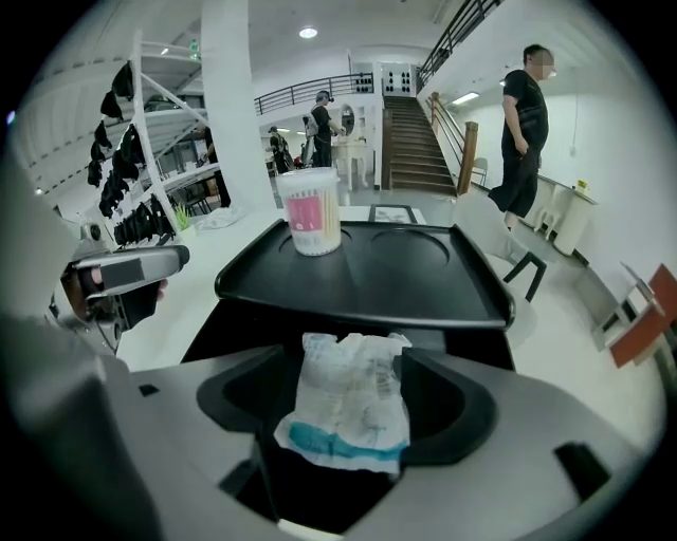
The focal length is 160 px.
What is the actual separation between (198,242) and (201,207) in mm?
3655

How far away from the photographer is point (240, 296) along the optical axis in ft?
0.401

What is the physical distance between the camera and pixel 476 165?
2653 mm

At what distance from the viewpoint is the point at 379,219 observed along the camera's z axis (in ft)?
1.201

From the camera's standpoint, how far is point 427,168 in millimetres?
2496

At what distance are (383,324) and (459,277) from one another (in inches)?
3.23

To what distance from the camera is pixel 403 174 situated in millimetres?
2576

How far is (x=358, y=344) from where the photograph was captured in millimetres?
115

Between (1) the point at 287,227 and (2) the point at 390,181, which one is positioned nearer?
(1) the point at 287,227

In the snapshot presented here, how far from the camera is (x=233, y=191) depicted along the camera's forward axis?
0.945 meters

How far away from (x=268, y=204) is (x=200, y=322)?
1199 millimetres

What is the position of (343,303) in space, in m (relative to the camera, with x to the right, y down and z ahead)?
(0.000, 0.023, 0.112)

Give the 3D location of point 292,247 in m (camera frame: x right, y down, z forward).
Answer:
(-0.057, -0.027, 0.175)

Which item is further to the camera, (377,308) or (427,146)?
(427,146)

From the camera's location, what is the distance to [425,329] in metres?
0.095

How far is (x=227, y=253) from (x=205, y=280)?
9.2 centimetres

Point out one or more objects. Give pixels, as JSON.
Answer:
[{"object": "crumpled white-and-blue packet", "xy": [349, 412]}]

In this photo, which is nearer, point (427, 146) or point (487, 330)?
point (487, 330)
